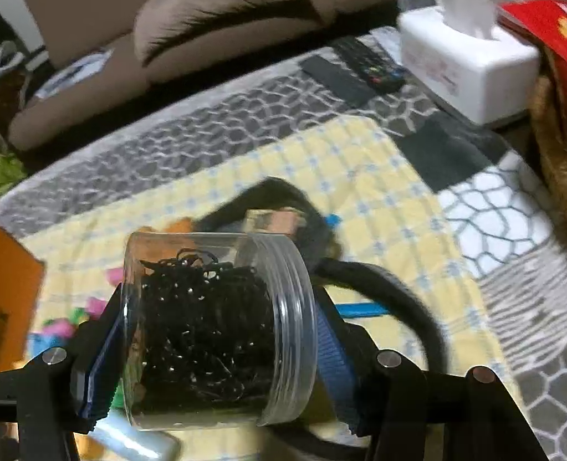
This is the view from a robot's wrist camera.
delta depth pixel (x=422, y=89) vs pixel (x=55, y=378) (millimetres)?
315 millimeters

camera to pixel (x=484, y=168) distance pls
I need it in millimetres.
298 millimeters

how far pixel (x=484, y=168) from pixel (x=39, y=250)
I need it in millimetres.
576 millimeters

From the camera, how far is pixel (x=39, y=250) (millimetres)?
407 millimeters

